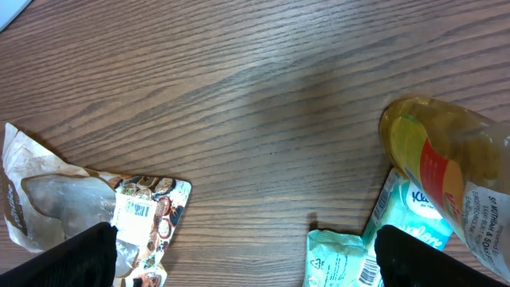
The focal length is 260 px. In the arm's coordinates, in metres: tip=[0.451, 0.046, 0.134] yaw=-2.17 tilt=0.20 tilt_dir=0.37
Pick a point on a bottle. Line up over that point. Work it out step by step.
Bottle: at (447, 143)
Where the gripper would land: (280, 134)
Offset right in the picture ≈ 0.081 m
Offset up in the picture ≈ 0.026 m (measured in the arm's xy plane; from this camera angle, the point appears below the landing spot)
Picture right, in the arm's axes = (cos(yaw), sin(yaw)) = (cos(-2.17), sin(-2.17)) = (-0.564, -0.826)
Picture up, in the arm's axes = (-sin(yaw), cos(yaw)) = (0.826, -0.564)
Move = offset right × picture right + offset up × picture up = 0.081 × (-0.564, -0.826) + 0.026 × (0.826, -0.564) = (-0.024, -0.082) m
Goal = tip + move = (0.451, 0.046) + (-0.024, -0.082) = (0.427, -0.036) m
Length of the move = √((-0.024)² + (-0.082)²) = 0.085 m
Lined up before the move (within 0.02 m)? 0.085 ≥ 0.02, so no
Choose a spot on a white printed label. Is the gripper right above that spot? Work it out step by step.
White printed label: at (135, 210)
Where the gripper would land: (280, 134)
Offset right in the picture ≈ -0.135 m
Offset up in the picture ≈ -0.077 m
Picture right, in the arm's axes = (cos(yaw), sin(yaw)) = (cos(-2.17), sin(-2.17)) = (-0.564, -0.826)
Picture up, in the arm's axes = (-sin(yaw), cos(yaw)) = (0.826, -0.564)
Move = offset right × picture right + offset up × picture up = -0.135 × (-0.564, -0.826) + (-0.077) × (0.826, -0.564) = (0.013, 0.155) m
Goal = tip + move = (0.451, 0.046) + (0.013, 0.155) = (0.464, 0.201) m
Length of the move = √(0.013² + 0.155²) = 0.156 m
Lined up (within 0.02 m)? 0.156 ≥ 0.02, so no
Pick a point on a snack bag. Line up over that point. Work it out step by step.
Snack bag: at (62, 196)
Where the gripper would land: (280, 134)
Offset right in the picture ≈ -0.239 m
Offset up in the picture ≈ -0.082 m
Picture right, in the arm's axes = (cos(yaw), sin(yaw)) = (cos(-2.17), sin(-2.17)) = (-0.564, -0.826)
Picture up, in the arm's axes = (-sin(yaw), cos(yaw)) = (0.826, -0.564)
Move = offset right × picture right + offset up × picture up = -0.239 × (-0.564, -0.826) + (-0.082) × (0.826, -0.564) = (0.067, 0.244) m
Goal = tip + move = (0.451, 0.046) + (0.067, 0.244) = (0.518, 0.290) m
Length of the move = √(0.067² + 0.244²) = 0.253 m
Lined up before the move (within 0.02 m)? 0.253 ≥ 0.02, so no
